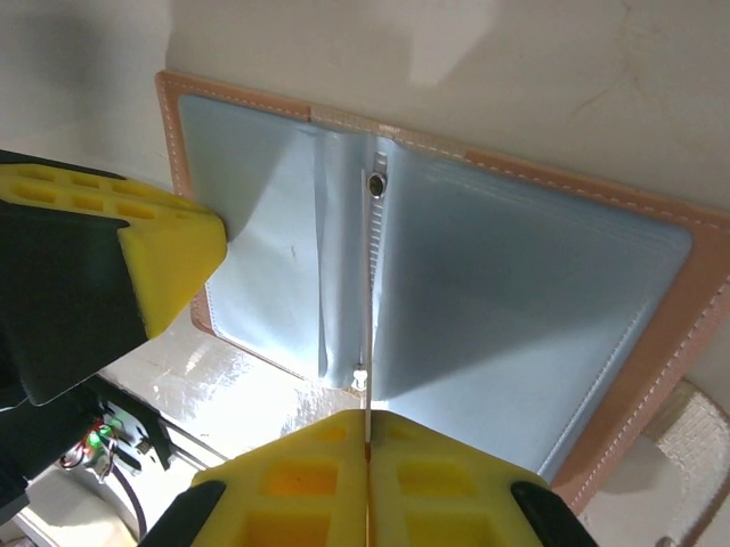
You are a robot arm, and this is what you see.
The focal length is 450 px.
> Identify the one closer to the camera: pixel column 355, row 407 or the card near column 367, row 308. Answer in a sentence.
In the comparison between pixel column 355, row 407 and the card near column 367, row 308, the closer to the camera is the card near column 367, row 308.
> Please give distance of pixel column 355, row 407 from the card near column 367, row 308. Answer in a sentence.
Measured in 3D, the distance from pixel column 355, row 407 to the card near column 367, row 308 is 62 mm.
> Estimate, in the real 3D scene, the distance from pixel column 249, row 98 to pixel column 346, row 25. Answer in a sentence.
The real-world distance between pixel column 249, row 98 and pixel column 346, row 25 is approximately 36 mm.
> How far from the camera would you say pixel column 249, row 98 is? Answer in a sentence.
Pixel column 249, row 98 lies at roughly 124 mm from the camera.
